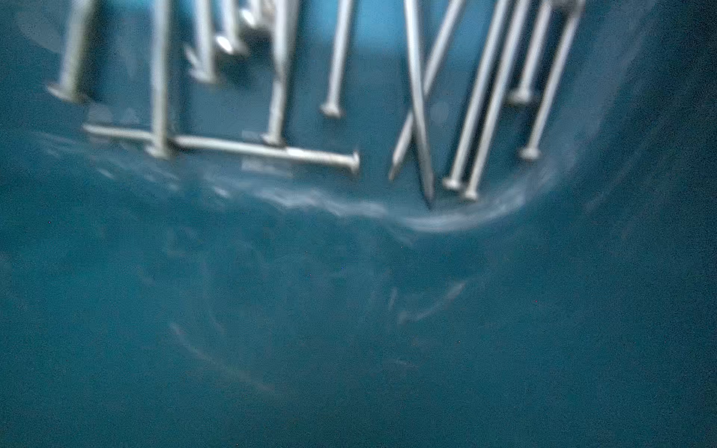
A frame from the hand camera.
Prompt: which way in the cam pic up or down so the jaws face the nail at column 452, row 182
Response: up

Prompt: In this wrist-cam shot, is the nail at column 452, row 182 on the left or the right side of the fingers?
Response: right

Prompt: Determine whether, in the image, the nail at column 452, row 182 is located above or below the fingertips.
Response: above

